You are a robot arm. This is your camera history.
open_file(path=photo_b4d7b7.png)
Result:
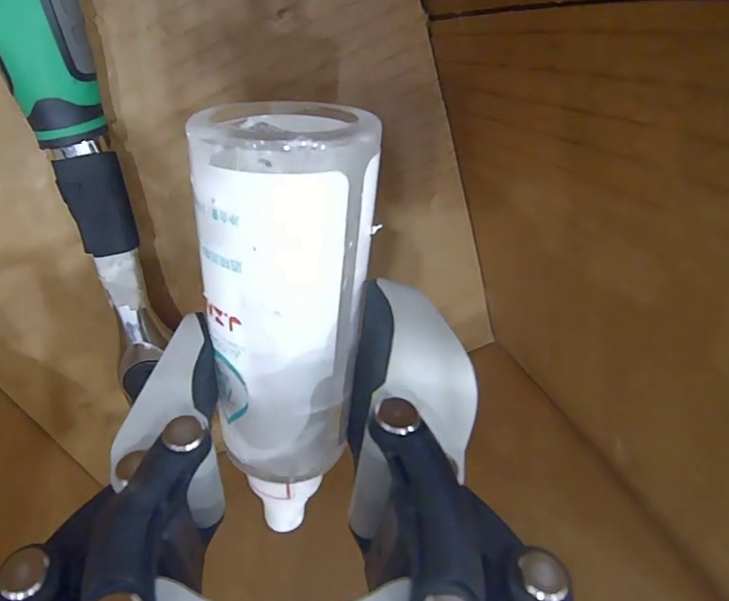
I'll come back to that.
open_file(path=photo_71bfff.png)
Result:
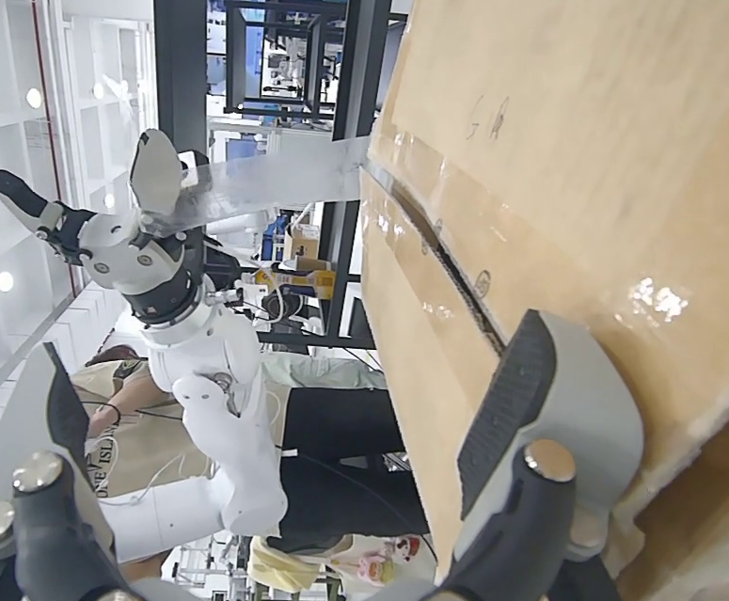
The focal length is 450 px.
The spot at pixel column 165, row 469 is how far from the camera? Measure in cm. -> 85.7
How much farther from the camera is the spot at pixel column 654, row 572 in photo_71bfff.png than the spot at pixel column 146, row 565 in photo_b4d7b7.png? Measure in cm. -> 3.9
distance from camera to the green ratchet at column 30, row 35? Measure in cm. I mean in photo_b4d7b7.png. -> 11.0
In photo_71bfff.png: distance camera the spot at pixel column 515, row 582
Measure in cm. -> 6.4
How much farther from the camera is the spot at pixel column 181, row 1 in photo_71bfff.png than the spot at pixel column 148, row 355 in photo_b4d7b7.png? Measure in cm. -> 54.5
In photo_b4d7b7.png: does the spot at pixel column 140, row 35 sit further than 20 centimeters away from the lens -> no
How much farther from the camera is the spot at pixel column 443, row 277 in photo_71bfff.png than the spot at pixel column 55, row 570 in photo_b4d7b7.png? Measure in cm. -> 14.8
